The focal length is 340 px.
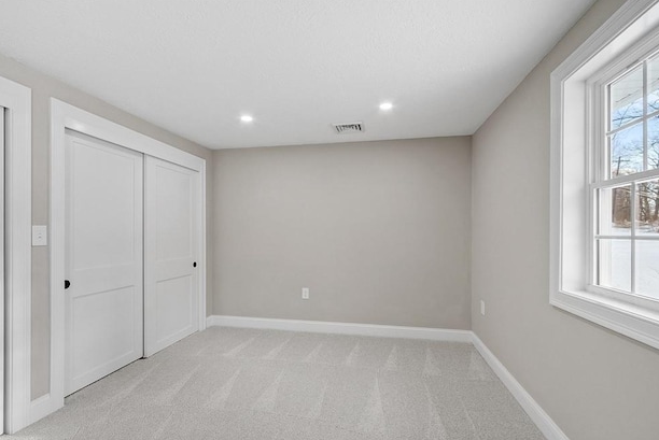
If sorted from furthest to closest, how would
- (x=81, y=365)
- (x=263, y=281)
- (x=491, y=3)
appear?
(x=263, y=281) → (x=81, y=365) → (x=491, y=3)

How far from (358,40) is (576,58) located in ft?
3.60

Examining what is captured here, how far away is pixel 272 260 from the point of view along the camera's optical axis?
13.7ft

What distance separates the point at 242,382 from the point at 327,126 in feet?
8.02

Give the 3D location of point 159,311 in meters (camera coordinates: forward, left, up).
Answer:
(3.43, 1.74, -0.94)

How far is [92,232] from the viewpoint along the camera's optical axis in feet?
8.67

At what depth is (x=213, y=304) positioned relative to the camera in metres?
4.32

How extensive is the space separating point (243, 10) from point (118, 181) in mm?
2047

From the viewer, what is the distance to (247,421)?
2140mm

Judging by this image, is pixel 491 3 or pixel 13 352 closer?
pixel 491 3

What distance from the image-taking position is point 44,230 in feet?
7.20

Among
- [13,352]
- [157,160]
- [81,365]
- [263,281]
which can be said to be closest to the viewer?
[13,352]

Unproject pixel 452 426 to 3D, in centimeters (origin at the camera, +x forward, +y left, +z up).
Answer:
(209, -77, -129)

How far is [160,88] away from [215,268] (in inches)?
96.8

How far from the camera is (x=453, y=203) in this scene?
12.3 feet

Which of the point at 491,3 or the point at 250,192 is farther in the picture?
the point at 250,192

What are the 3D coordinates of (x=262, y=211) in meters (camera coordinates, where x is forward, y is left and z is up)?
(4.20, 0.84, 0.11)

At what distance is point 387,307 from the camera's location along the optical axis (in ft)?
12.7

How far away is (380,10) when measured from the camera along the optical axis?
1596 mm

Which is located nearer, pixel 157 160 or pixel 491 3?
pixel 491 3

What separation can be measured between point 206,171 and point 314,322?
2287mm

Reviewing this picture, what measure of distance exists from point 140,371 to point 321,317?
6.32 ft

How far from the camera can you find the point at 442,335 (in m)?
3.73
